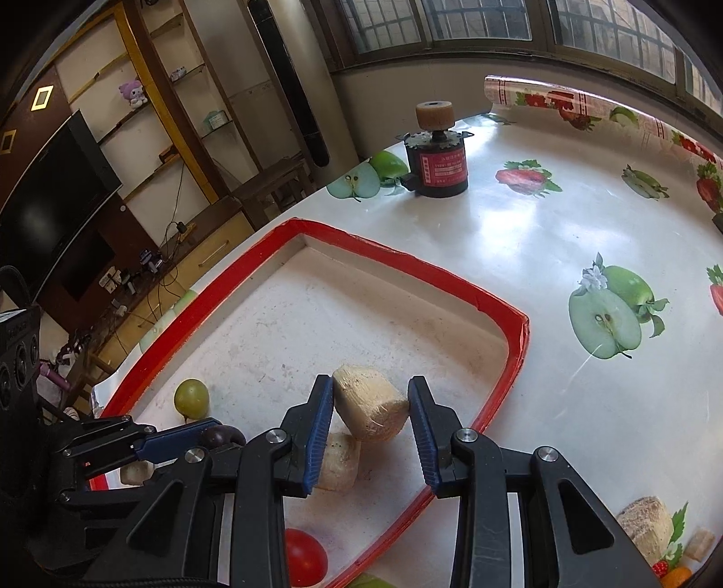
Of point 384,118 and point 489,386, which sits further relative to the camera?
point 384,118

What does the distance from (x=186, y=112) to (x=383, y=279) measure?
6.338 ft

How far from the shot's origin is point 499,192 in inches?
9.16

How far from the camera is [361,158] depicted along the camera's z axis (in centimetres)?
195.6

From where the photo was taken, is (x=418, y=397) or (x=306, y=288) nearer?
(x=418, y=397)

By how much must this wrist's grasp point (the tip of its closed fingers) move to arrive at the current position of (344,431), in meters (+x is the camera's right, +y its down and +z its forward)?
(-0.013, 0.023, 0.001)

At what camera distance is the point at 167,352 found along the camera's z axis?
0.597ft

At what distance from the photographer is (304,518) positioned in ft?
0.365

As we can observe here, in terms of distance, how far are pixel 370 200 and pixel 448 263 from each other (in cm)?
11.9

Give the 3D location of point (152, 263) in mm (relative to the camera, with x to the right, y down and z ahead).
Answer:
(-1306, -291, 1294)

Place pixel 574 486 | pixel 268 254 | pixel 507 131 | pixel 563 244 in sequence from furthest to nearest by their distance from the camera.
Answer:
pixel 507 131 > pixel 268 254 > pixel 563 244 > pixel 574 486

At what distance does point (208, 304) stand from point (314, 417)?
16.0cm

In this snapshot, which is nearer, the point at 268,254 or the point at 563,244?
the point at 563,244

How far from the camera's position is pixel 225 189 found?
5.312 ft

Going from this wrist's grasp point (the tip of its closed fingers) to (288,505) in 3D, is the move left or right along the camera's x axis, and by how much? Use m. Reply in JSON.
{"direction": "left", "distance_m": 0.043}

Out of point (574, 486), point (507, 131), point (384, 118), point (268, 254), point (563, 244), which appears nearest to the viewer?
point (574, 486)

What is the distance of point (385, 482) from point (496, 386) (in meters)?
0.074

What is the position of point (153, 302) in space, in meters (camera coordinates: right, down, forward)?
(-1.275, -0.055, 1.290)

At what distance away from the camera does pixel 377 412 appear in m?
0.107

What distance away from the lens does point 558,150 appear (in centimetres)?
26.6

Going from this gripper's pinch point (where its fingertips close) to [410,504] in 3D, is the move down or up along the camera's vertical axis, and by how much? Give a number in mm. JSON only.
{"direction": "down", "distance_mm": 53}

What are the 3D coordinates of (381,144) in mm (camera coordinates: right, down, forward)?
(89, -1170, 1700)

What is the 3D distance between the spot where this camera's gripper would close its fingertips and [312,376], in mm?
47

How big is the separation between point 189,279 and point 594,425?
180.1 centimetres

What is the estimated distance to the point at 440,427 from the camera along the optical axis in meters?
0.085

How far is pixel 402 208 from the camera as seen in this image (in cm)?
25.2

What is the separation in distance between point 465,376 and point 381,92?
5.951 feet
